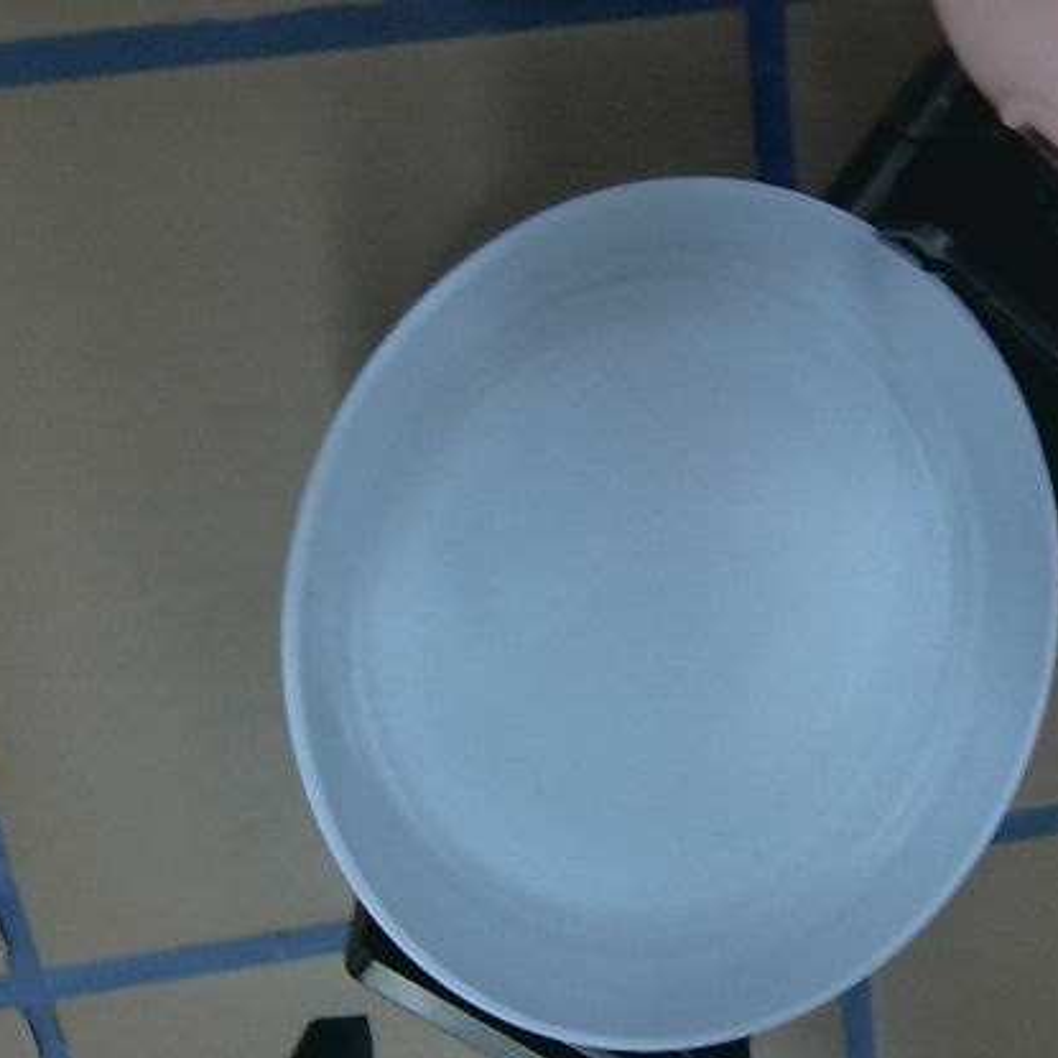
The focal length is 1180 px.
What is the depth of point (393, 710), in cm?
29.7
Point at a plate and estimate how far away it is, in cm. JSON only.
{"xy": [669, 618], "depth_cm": 31.3}
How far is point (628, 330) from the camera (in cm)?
28.8
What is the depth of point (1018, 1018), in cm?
38.8
